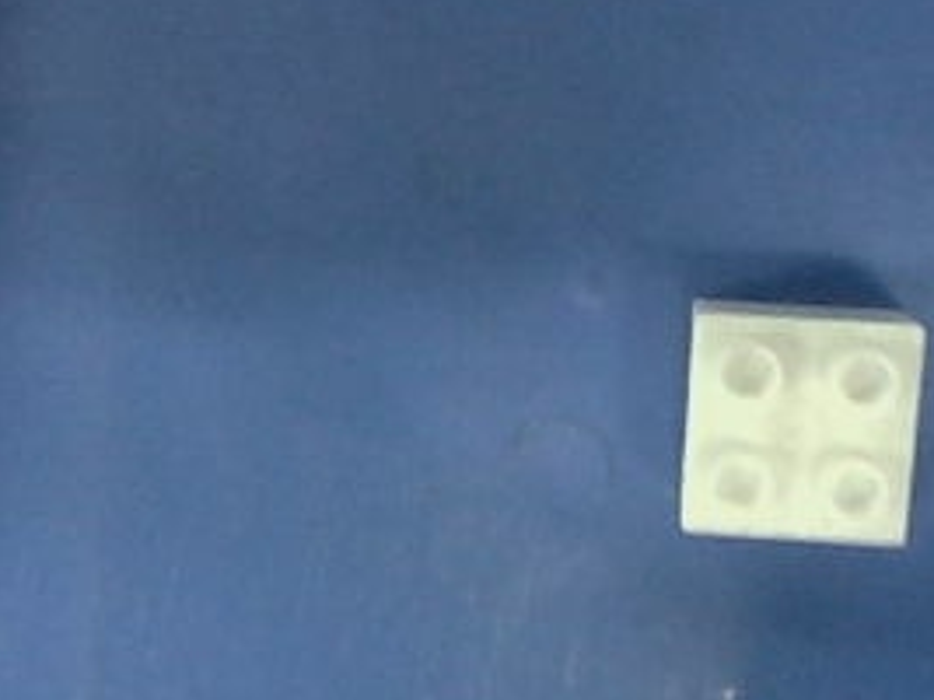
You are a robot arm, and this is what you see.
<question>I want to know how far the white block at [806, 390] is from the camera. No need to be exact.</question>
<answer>235 mm</answer>
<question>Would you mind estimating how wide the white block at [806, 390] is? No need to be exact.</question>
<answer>33 mm</answer>
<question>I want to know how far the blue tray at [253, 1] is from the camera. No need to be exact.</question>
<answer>251 mm</answer>
